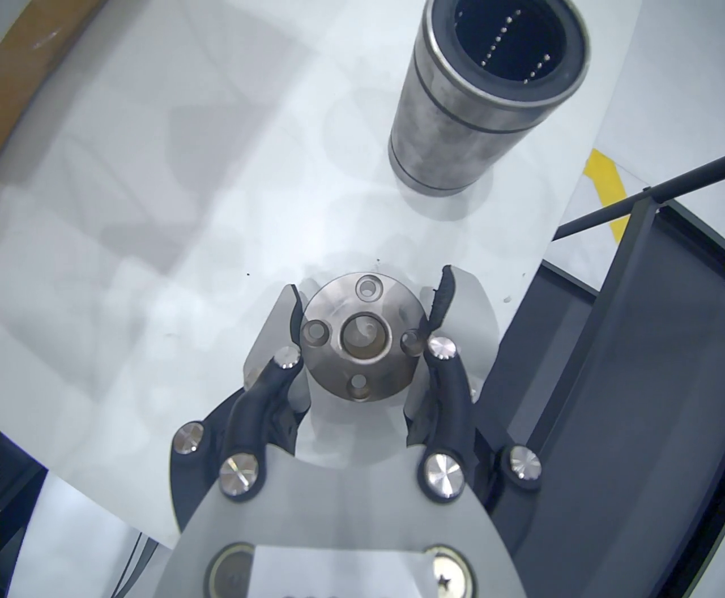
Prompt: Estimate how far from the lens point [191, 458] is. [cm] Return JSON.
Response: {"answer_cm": 6.8}

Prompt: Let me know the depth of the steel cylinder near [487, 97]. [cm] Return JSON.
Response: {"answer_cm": 7.2}

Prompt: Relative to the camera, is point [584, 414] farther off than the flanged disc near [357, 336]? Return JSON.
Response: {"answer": true}

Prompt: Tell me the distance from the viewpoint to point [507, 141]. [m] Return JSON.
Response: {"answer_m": 0.089}

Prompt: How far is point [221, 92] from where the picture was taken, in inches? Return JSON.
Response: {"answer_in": 5.5}

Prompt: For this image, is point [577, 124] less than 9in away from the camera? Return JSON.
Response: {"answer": true}

